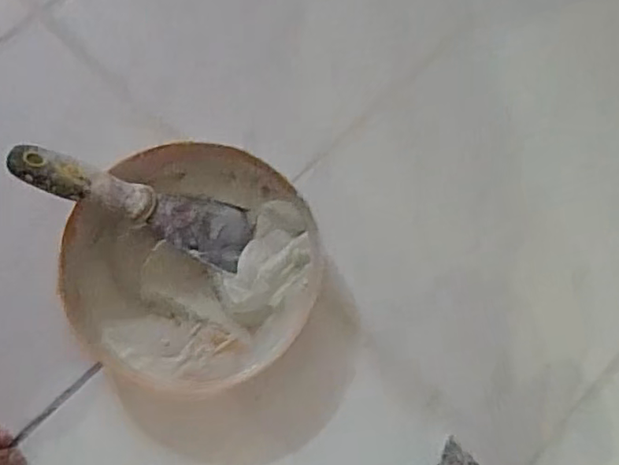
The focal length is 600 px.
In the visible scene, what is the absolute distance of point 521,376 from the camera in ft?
1.595

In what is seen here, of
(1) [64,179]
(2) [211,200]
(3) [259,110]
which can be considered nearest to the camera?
(1) [64,179]

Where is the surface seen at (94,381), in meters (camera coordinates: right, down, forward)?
(-0.171, 0.119, 0.475)

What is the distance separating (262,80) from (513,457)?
402mm

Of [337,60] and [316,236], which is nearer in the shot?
[316,236]

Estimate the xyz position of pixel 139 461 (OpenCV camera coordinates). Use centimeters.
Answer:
(-13.2, 17.8, 46.4)

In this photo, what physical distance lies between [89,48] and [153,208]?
0.695ft

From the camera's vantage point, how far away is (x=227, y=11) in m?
0.599

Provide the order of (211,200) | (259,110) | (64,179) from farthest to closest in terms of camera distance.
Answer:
(259,110)
(211,200)
(64,179)

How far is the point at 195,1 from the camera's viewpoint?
60.2 centimetres

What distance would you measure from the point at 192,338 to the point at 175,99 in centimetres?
23.0

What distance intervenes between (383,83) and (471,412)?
0.311 metres

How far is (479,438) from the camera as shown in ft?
1.552

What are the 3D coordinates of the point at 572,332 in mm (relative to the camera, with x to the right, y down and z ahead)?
(218, 83, 496)

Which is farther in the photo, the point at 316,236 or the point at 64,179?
the point at 316,236

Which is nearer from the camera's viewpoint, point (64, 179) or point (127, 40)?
point (64, 179)

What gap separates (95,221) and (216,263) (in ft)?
0.326

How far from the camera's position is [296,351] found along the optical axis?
49.0 cm

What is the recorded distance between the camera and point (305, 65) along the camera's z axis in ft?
1.928

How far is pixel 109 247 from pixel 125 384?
0.110 metres

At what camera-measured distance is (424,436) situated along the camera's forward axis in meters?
0.473

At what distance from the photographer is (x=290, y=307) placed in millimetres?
496

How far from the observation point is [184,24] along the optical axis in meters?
0.596
